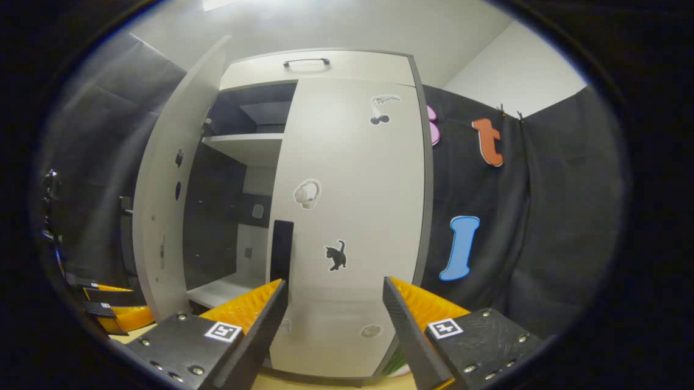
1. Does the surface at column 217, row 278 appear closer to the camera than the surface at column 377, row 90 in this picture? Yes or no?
No
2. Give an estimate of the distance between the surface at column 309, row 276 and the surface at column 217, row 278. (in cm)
41.8 centimeters
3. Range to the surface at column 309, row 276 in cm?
27.3 centimeters
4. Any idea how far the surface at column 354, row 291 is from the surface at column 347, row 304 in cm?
2.8 centimeters
